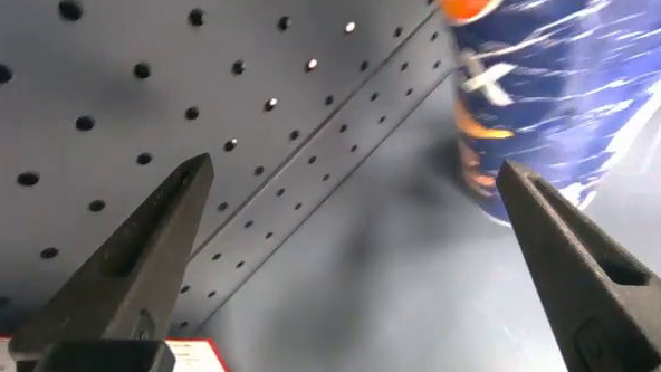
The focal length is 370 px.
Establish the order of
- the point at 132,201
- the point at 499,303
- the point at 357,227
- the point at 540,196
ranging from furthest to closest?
1. the point at 357,227
2. the point at 499,303
3. the point at 132,201
4. the point at 540,196

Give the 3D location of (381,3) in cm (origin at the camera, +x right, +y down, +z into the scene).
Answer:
(2.3, -8.2, 16.7)

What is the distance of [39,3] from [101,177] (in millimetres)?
58

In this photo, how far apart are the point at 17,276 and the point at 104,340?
10.0cm

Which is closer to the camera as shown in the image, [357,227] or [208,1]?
[208,1]

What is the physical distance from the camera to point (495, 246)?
0.635 ft

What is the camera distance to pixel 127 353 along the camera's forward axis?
0.207 feet

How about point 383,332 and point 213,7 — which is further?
point 383,332

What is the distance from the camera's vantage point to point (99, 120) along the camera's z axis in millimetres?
119

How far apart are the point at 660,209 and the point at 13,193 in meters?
0.268

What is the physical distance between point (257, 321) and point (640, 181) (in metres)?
0.218

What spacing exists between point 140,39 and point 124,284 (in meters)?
0.076

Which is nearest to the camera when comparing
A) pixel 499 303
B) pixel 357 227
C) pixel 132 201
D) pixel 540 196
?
pixel 540 196

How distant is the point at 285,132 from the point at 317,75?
0.100 ft

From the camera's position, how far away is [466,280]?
0.191m

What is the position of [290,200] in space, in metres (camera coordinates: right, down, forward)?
(-0.023, 0.008, 0.211)

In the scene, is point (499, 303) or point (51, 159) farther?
point (499, 303)

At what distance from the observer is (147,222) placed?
0.094 m

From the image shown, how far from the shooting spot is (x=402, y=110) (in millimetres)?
231

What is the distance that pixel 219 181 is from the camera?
0.168m

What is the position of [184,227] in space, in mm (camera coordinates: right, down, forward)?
(-41, 12, 103)

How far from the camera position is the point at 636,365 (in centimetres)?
6.8

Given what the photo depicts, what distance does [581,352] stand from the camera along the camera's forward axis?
8.4 cm
